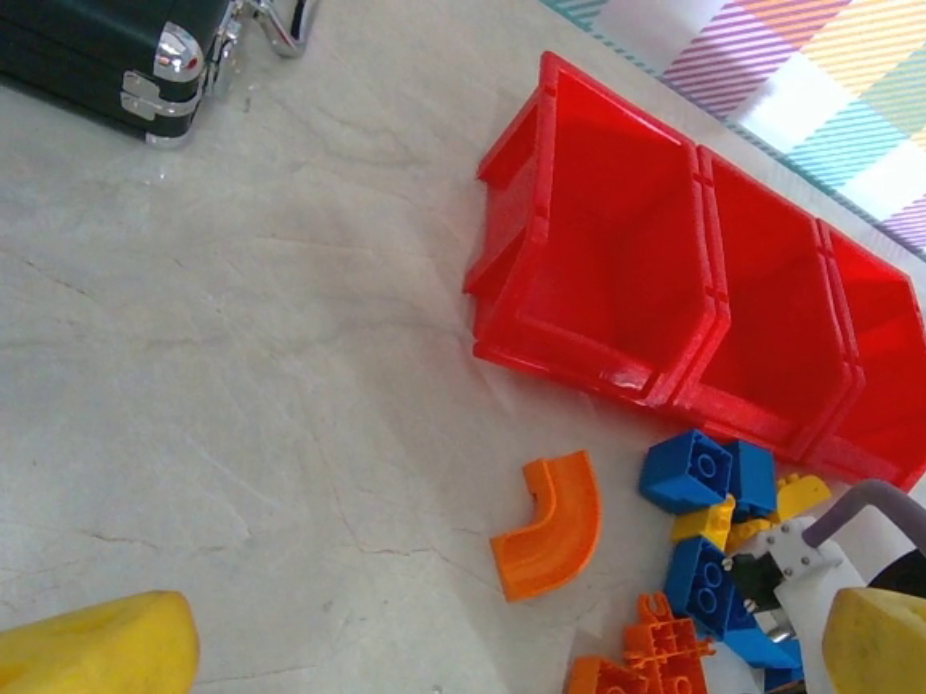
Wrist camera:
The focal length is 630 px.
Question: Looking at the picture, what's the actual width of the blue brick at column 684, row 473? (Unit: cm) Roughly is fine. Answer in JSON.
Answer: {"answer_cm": 5}

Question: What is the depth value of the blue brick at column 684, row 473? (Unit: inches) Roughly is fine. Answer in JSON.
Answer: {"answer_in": 13}

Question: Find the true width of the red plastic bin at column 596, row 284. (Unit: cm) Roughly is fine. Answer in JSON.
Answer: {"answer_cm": 17}

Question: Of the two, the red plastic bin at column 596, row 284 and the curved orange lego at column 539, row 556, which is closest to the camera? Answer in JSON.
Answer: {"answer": "curved orange lego"}

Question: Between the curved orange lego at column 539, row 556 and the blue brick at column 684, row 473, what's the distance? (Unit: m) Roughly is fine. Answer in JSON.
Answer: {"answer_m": 0.09}

